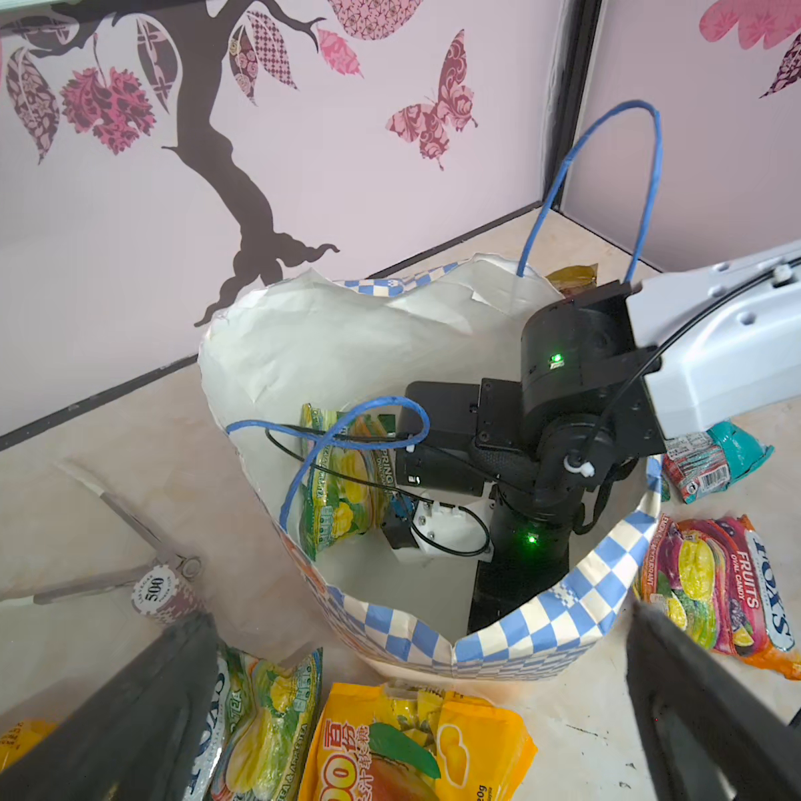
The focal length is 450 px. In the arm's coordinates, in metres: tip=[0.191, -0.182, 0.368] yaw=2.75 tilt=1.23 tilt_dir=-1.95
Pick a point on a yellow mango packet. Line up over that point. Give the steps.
Yellow mango packet: at (402, 743)
Where the gripper would land: (435, 773)
Error right in the image ~ -0.024 m
Error up in the image ~ 0.015 m
Image right, in the arm's axes = (cos(yaw), sin(yaw)) = (cos(2.75), sin(2.75)) = (-0.924, 0.382)
Image up, in the arm's axes = (-sin(yaw), cos(yaw)) = (-0.382, -0.924)
Move = error right * image right + error up * image up = -0.024 * (-0.924, 0.382) + 0.015 * (-0.382, -0.924) = (0.016, -0.023) m
New position = tip + move = (0.191, -0.182) + (0.016, -0.023) = (0.207, -0.205) m
Distance to move = sqrt(0.016**2 + (-0.023)**2) = 0.028 m
Lined up before the move (within 0.02 m)? 0.028 >= 0.02, so no
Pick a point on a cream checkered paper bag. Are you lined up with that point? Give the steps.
Cream checkered paper bag: at (326, 346)
Where the gripper would land: (435, 773)
Error right in the image ~ -0.089 m
Error up in the image ~ 0.278 m
Image right, in the arm's axes = (cos(yaw), sin(yaw)) = (cos(2.75), sin(2.75)) = (-0.924, 0.382)
Image up, in the arm's axes = (-sin(yaw), cos(yaw)) = (-0.382, -0.924)
Move = error right * image right + error up * image up = -0.089 * (-0.924, 0.382) + 0.278 * (-0.382, -0.924) = (-0.024, -0.291) m
New position = tip + move = (0.191, -0.182) + (-0.024, -0.291) = (0.167, -0.473) m
Distance to move = sqrt((-0.024)**2 + (-0.291)**2) = 0.292 m
Lined up (within 0.02 m)? 0.292 >= 0.02, so no
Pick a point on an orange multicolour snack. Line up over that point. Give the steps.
Orange multicolour snack: at (704, 577)
Where the gripper would land: (435, 773)
Error right in the image ~ 0.249 m
Error up in the image ~ 0.131 m
Image right, in the arm's axes = (cos(yaw), sin(yaw)) = (cos(2.75), sin(2.75)) = (-0.924, 0.382)
Image up, in the arm's axes = (-sin(yaw), cos(yaw)) = (-0.382, -0.924)
Move = error right * image right + error up * image up = 0.249 * (-0.924, 0.382) + 0.131 * (-0.382, -0.924) = (-0.280, -0.026) m
New position = tip + move = (0.191, -0.182) + (-0.280, -0.026) = (-0.089, -0.208) m
Distance to move = sqrt((-0.280)**2 + (-0.026)**2) = 0.281 m
Lined up before the move (within 0.02 m)? 0.281 >= 0.02, so no
